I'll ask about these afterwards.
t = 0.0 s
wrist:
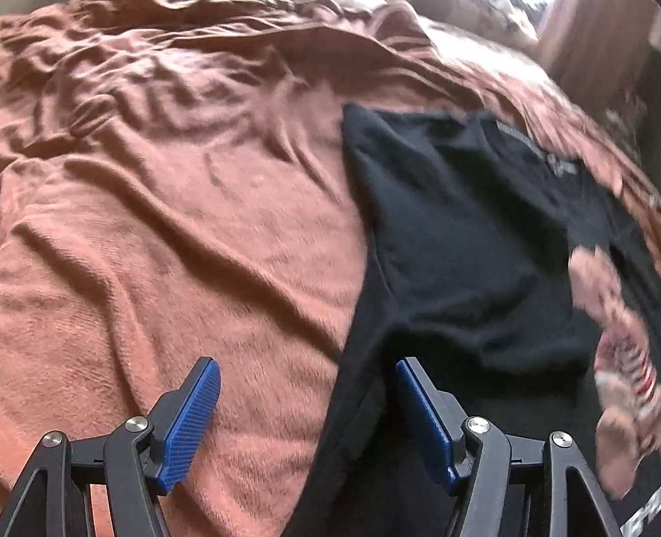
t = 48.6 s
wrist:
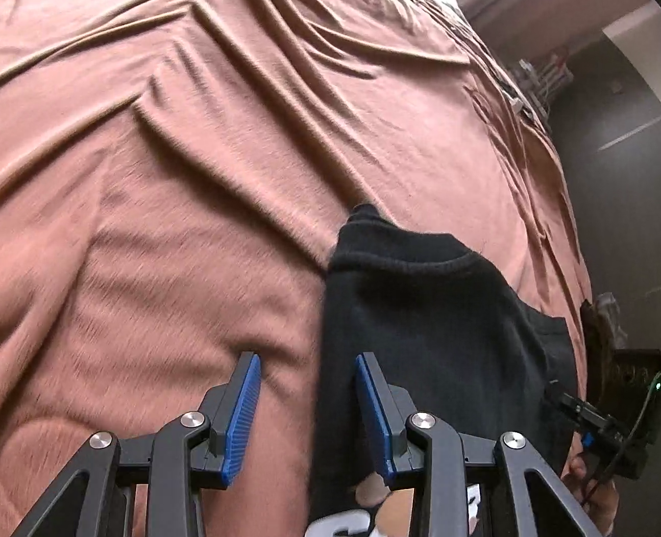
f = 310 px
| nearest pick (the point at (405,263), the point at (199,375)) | The point at (199,375) |
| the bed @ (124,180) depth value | 0.11 m |
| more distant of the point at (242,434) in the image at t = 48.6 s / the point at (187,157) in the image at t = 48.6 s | The point at (187,157) in the image at t = 48.6 s |
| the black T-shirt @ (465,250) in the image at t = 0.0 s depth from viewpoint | 0.18 m |
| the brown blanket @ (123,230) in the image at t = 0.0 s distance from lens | 0.15 m |
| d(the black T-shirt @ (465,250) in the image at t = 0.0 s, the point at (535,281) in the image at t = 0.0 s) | 0.06 m |
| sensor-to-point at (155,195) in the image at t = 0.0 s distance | 0.17 m |
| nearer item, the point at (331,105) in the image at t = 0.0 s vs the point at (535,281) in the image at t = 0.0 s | The point at (535,281) in the image at t = 0.0 s |
